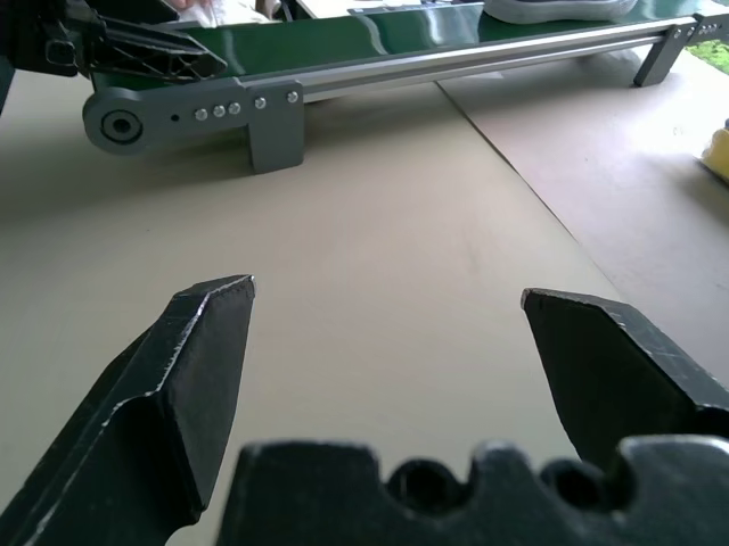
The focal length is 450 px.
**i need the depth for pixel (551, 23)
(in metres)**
0.404 metres or so.

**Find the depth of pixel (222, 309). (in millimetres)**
82 millimetres.

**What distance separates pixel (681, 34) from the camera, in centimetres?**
Looks like 45.2 centimetres.

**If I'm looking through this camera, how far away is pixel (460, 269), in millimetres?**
Close to 297 millimetres.

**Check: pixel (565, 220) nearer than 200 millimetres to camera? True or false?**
false

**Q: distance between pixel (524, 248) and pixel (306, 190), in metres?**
About 0.163 metres.

